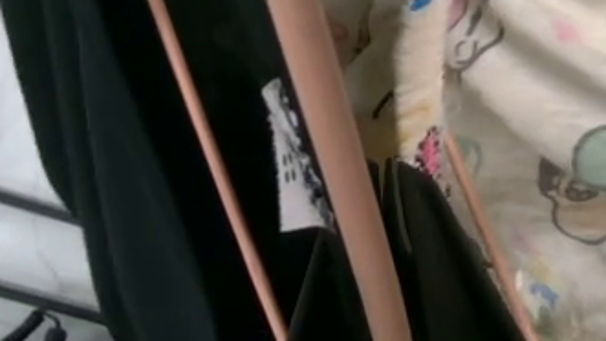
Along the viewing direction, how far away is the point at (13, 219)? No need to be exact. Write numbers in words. Ninety-eight centimetres.
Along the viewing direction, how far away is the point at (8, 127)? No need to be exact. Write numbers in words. One hundred two centimetres.
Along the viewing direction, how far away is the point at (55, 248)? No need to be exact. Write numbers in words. Ninety-nine centimetres.
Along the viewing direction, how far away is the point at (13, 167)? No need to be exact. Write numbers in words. One hundred centimetres.
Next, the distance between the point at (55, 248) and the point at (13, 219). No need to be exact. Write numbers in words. Eight centimetres.
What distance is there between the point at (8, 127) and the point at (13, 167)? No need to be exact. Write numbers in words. Seven centimetres.
